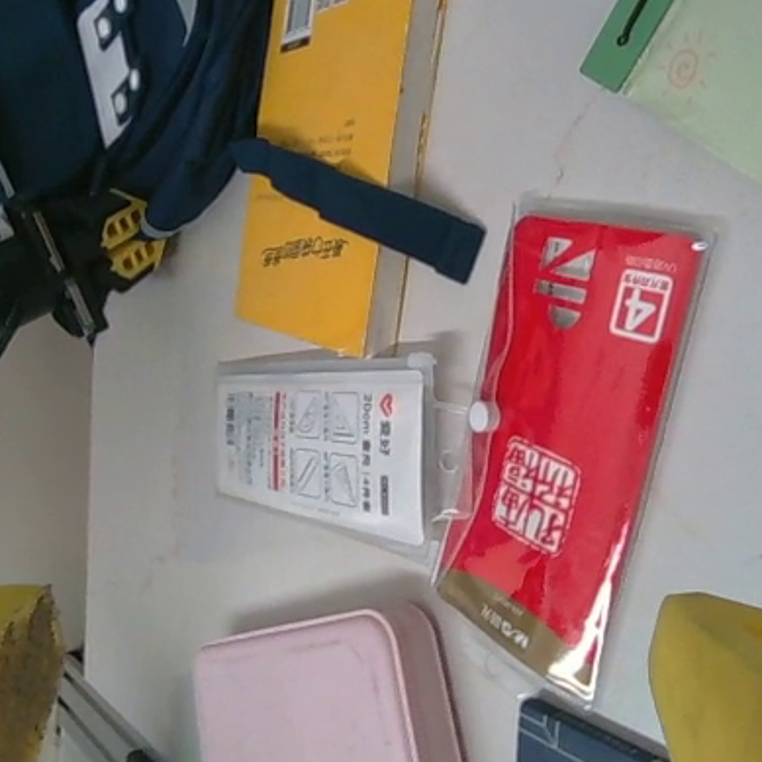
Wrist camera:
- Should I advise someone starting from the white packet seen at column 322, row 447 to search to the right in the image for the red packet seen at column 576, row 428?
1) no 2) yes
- 2
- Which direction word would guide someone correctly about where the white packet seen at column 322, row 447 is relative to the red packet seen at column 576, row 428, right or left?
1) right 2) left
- 2
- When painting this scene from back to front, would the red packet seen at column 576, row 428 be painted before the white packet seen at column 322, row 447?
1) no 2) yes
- 1
